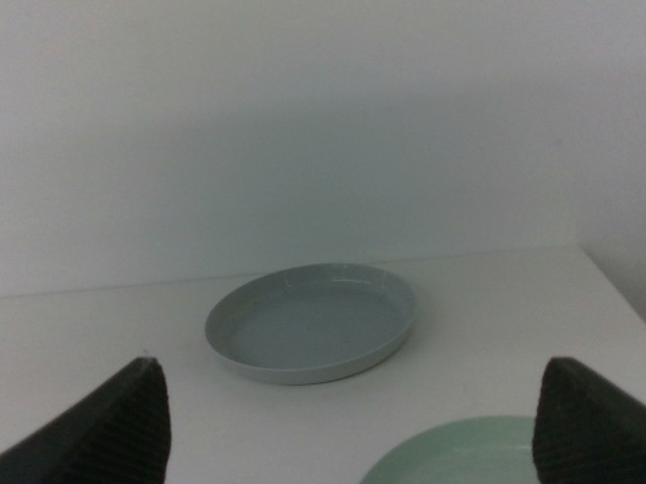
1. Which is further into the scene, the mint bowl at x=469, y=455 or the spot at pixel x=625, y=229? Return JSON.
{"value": "spot at pixel x=625, y=229"}
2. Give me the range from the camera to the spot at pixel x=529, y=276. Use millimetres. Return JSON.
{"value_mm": 596}
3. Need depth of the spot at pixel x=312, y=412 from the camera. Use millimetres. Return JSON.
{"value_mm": 440}
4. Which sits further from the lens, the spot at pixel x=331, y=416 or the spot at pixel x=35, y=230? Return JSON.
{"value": "spot at pixel x=35, y=230"}
